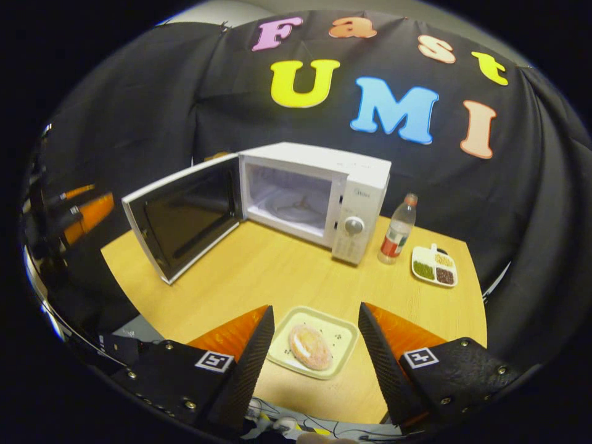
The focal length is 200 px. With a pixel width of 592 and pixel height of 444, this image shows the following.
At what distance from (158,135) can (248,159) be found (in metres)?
0.887

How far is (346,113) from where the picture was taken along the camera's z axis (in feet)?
2.307

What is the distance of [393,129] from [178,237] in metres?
0.859

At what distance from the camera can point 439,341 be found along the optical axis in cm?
6.7

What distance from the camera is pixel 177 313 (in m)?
0.320

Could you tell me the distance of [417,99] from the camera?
545 millimetres

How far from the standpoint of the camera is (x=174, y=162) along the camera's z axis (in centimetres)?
94.5

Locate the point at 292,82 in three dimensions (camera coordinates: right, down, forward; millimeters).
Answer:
(-34, -726, 694)

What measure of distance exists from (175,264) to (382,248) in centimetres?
54.0

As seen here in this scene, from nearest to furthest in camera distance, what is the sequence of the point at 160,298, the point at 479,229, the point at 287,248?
the point at 160,298
the point at 287,248
the point at 479,229

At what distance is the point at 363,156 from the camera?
57.6cm

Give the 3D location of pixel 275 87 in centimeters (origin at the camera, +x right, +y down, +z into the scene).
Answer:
(-11.2, -71.6, 73.0)

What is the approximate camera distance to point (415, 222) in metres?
0.784

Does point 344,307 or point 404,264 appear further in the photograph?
point 404,264

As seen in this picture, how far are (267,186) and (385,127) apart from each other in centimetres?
55.3

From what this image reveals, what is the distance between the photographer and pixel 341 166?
44.7cm

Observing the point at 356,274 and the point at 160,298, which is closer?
the point at 160,298

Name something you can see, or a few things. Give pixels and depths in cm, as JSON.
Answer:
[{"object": "bottle", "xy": [398, 229], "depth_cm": 45.6}, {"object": "worktop", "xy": [263, 271], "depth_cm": 46.1}, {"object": "food", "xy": [309, 346], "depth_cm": 27.5}, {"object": "microwave oven", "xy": [312, 197], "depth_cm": 61.0}]
